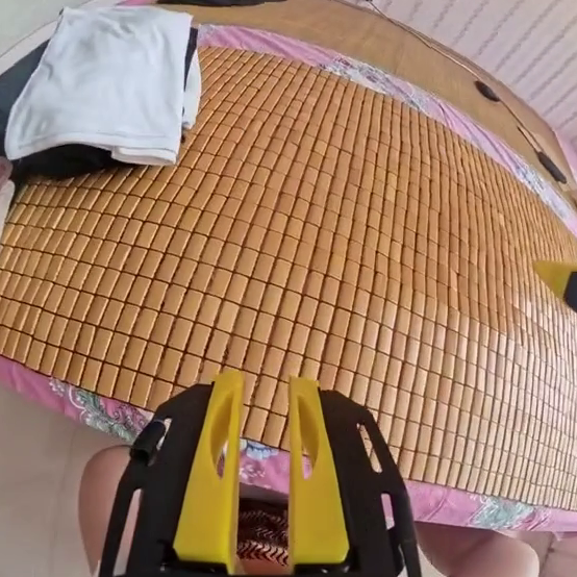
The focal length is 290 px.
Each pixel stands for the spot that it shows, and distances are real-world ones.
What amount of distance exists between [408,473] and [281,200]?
45.9 centimetres

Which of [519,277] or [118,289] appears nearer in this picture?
[118,289]

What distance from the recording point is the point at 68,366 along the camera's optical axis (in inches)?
12.33

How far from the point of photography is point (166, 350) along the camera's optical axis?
346 mm

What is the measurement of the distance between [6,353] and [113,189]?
0.992 ft

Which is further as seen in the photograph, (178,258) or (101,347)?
(178,258)

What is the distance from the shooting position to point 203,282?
393 millimetres

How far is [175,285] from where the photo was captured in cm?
38.3

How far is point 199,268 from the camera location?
1.311 feet

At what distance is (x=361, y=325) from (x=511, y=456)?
15.46 inches

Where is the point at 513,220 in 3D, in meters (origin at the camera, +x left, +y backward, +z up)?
(-0.579, -0.650, 0.216)

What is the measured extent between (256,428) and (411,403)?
0.233m

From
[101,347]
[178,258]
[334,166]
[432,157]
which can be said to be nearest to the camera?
[101,347]

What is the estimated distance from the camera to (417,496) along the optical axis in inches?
13.42

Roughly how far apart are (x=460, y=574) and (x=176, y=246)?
0.784 meters

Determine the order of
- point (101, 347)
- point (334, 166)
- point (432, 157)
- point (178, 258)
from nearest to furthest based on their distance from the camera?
point (101, 347) → point (178, 258) → point (334, 166) → point (432, 157)

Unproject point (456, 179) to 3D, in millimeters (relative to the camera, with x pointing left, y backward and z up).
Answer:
(-391, -631, 278)

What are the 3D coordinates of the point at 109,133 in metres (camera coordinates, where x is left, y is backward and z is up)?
(0.222, -0.326, 0.218)

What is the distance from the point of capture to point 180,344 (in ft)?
1.158

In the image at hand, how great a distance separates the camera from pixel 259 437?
0.330 metres

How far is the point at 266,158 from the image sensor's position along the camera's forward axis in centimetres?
50.8

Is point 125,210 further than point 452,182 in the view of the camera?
No

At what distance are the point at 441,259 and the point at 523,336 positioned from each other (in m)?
0.248
